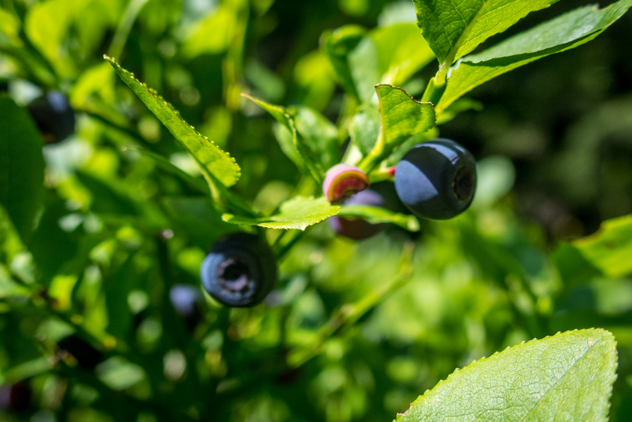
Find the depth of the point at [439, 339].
approx. 132 millimetres
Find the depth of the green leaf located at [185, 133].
approx. 68 millimetres
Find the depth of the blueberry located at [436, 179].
approx. 72 millimetres
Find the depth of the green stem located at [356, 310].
approx. 98 millimetres
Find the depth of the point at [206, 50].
approx. 119 millimetres
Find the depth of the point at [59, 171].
approx. 127 millimetres
